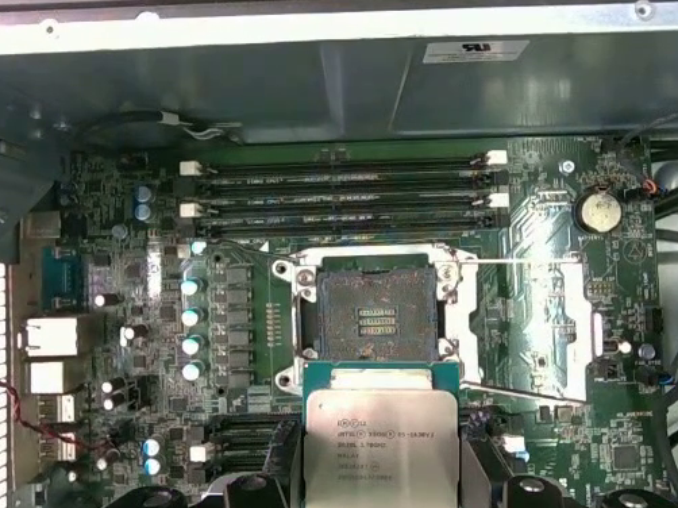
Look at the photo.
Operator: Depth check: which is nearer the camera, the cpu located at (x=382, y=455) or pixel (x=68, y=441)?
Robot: the cpu located at (x=382, y=455)
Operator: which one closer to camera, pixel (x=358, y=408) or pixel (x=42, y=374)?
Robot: pixel (x=358, y=408)
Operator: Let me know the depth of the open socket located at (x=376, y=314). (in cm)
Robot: 26.8 centimetres
